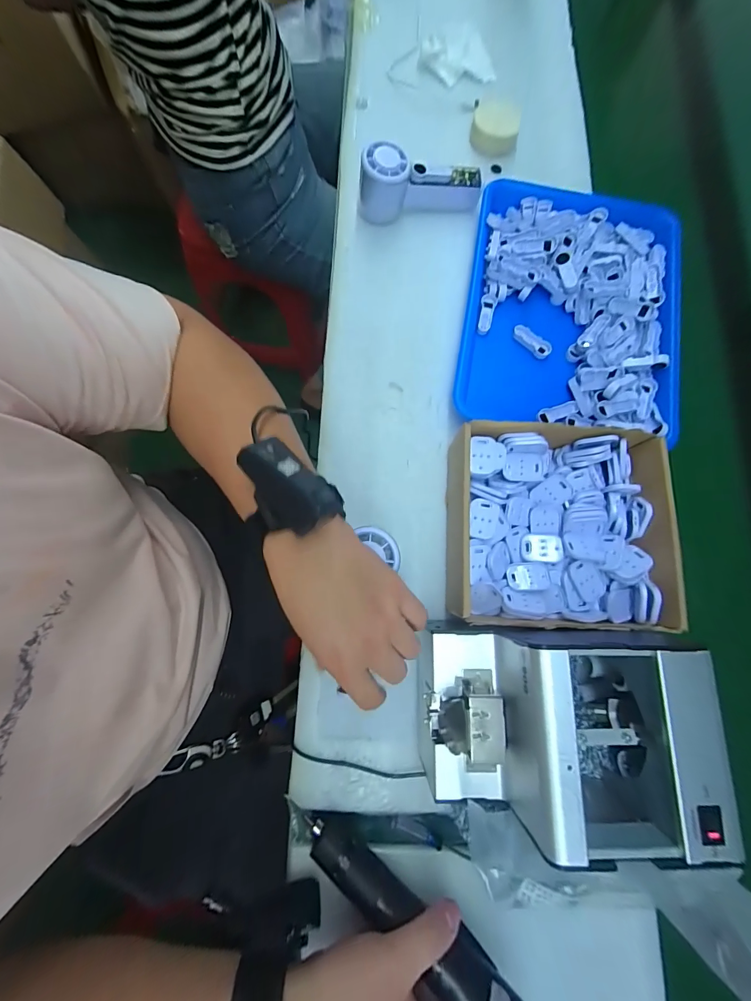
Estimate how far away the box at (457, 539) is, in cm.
35.9
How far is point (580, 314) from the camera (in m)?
0.41
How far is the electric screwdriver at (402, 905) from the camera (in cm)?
29.5
